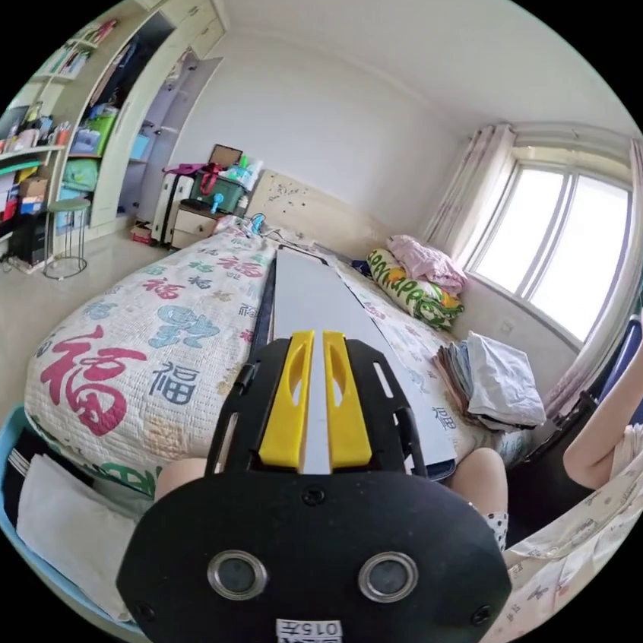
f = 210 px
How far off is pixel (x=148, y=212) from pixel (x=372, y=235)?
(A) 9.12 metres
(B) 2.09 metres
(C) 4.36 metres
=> (C)
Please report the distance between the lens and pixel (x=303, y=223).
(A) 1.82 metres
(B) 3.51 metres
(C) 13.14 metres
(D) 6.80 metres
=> (B)
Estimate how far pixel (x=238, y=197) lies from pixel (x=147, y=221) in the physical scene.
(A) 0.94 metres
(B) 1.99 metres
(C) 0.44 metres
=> (B)
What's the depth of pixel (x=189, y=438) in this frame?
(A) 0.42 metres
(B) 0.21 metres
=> (A)
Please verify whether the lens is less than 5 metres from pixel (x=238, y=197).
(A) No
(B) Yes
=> (B)
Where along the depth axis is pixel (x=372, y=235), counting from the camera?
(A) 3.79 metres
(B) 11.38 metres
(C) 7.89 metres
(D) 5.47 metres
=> (A)
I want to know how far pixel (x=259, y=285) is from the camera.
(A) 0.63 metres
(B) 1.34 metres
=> (B)
